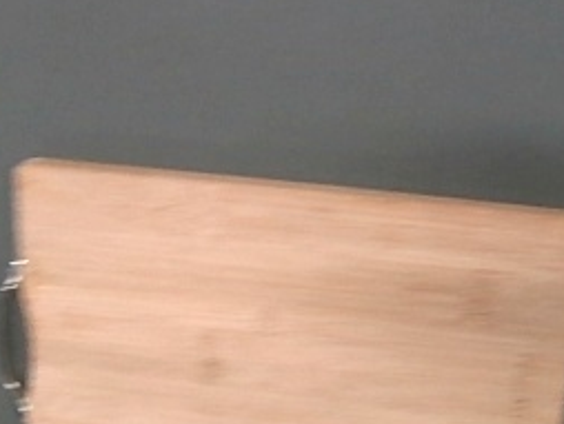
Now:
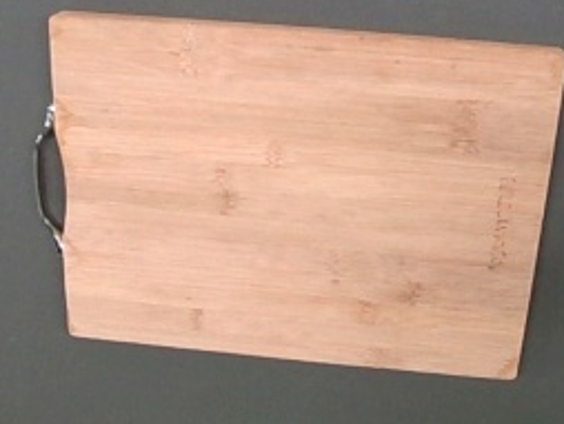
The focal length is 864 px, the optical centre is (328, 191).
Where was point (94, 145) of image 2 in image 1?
[64, 305]
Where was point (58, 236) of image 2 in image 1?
[23, 400]
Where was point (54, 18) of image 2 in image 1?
[22, 167]
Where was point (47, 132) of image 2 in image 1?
[13, 289]
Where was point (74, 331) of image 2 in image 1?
out of view
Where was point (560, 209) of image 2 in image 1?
out of view
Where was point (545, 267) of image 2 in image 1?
out of view
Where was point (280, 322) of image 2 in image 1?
out of view
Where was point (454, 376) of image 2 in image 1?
out of view
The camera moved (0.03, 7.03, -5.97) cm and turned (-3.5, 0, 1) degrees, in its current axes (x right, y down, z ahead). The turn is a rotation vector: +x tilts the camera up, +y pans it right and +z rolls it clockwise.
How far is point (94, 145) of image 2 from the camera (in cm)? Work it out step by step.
Match in image 1: (64, 305)
Lens distortion: small
With the camera's turn undone = (64, 305) rotated by (3.5, 0, -1) degrees = (67, 256)
Parallax in y = 256 - 145 = 111 px
Pixels from centre = 256 - 191 = 65 px
Depth = (focal length · move down - pixels from centre · move ahead) / parallax = (864 · 7.03 - 65 · (-5.97)) / 111 = (6073.92 - (-388.05)) / 111 = 6461.97 / 111 = 58.2 cm
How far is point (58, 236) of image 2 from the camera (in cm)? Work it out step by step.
Match in image 1: (23, 400)
Lens distortion: small
With the camera's turn undone = (23, 400) rotated by (3.5, 0, -1) degrees = (30, 350)
Parallax in y = 350 - 236 = 114 px
Pixels from centre = 350 - 191 = 159 px
Depth = (focal length · move down - pixels from centre · move ahead) / parallax = (864 · 7.03 - 159 · (-5.97)) / 114 = (6073.92 - (-949.23)) / 114 = 7023.15 / 114 = 61.6 cm
